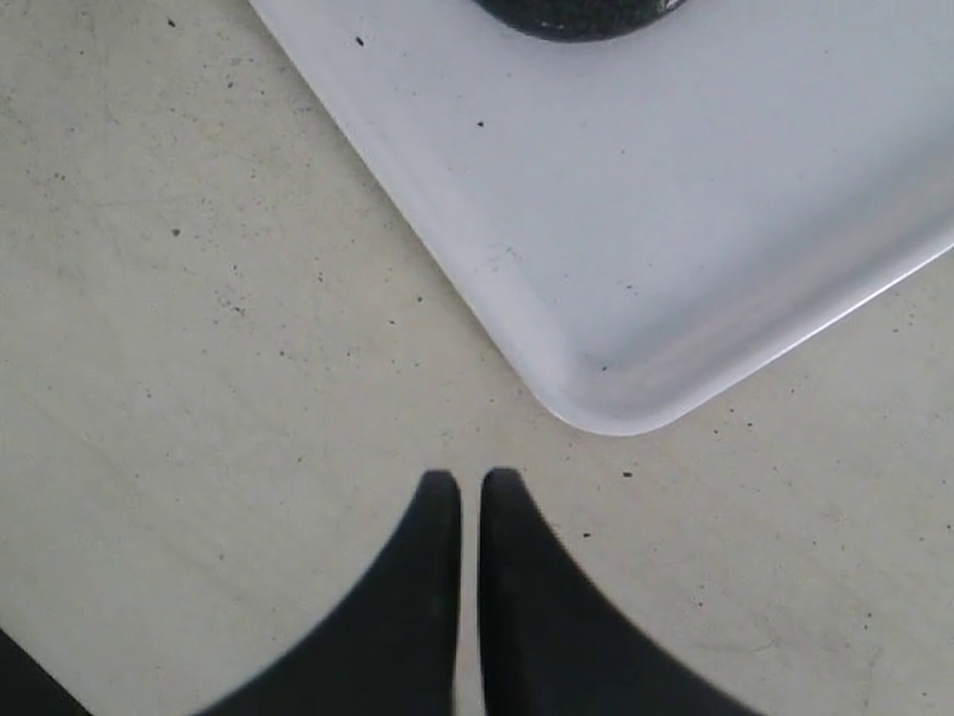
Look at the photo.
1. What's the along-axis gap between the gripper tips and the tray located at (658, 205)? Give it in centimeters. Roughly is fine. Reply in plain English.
The forward offset of the tray located at (658, 205) from the gripper's fingertips along the tool axis is 13cm.
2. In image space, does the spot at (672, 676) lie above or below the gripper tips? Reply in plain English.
In the frame, the spot at (672, 676) is below the gripper tips.
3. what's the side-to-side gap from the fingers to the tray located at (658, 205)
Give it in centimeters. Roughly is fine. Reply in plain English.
The lateral move that lines the hand up with the tray located at (658, 205) is 6cm to the right.
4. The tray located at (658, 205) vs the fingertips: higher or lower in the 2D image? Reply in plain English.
The tray located at (658, 205) is higher in the 2D image.
